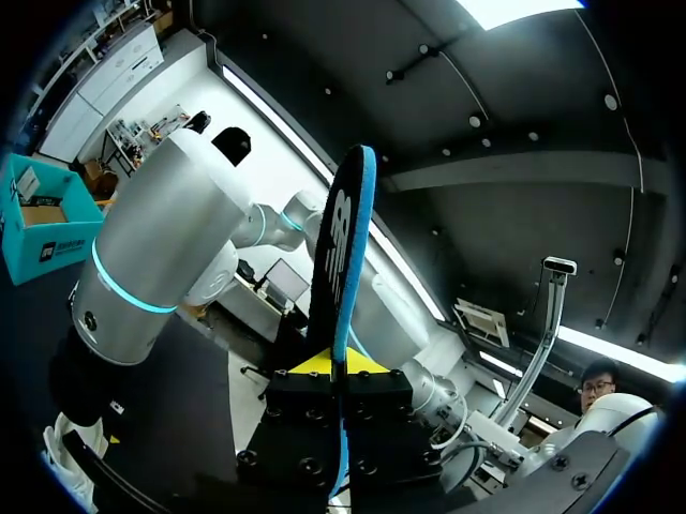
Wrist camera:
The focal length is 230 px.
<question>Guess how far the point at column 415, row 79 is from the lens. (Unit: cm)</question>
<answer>Around 164.1 centimeters</answer>
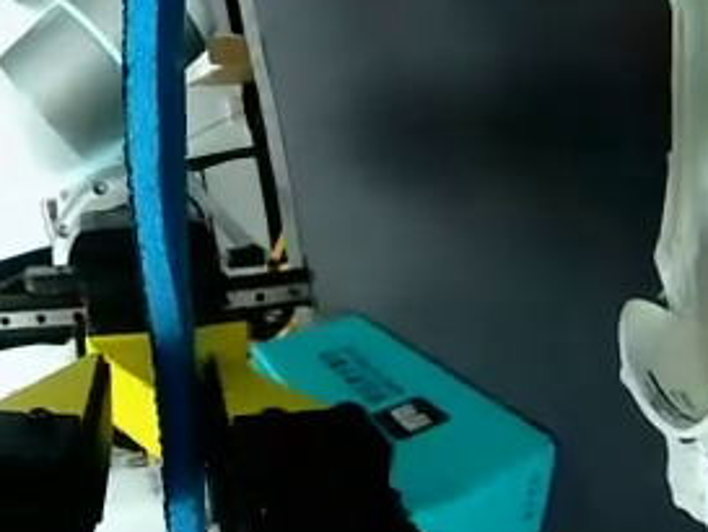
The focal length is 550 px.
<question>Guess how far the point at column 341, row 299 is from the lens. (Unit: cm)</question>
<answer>Around 82.0 centimeters</answer>
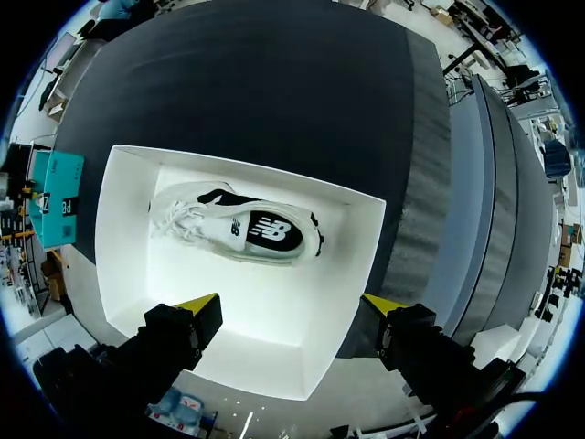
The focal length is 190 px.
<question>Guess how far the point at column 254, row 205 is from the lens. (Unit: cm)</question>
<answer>Around 23.9 centimeters</answer>
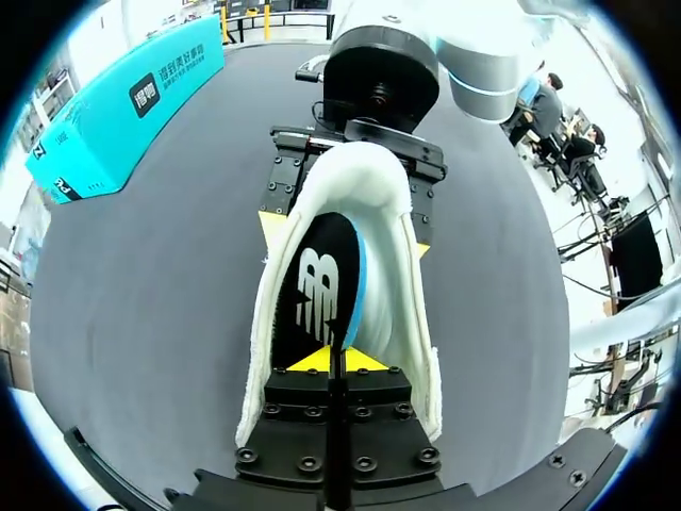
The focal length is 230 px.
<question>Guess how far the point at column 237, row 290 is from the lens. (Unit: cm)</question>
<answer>Around 16.9 centimeters</answer>
